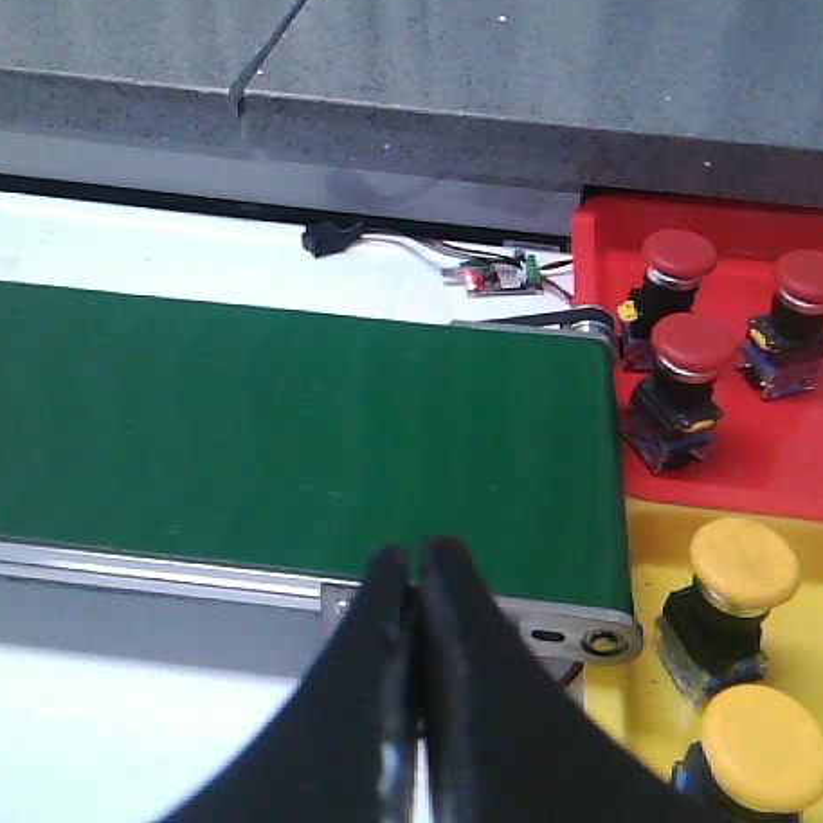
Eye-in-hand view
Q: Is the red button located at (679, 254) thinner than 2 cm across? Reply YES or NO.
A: NO
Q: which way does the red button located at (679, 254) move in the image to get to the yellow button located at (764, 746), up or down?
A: down
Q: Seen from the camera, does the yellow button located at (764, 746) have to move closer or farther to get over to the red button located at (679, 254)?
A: farther
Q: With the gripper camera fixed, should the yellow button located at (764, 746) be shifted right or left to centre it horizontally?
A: left
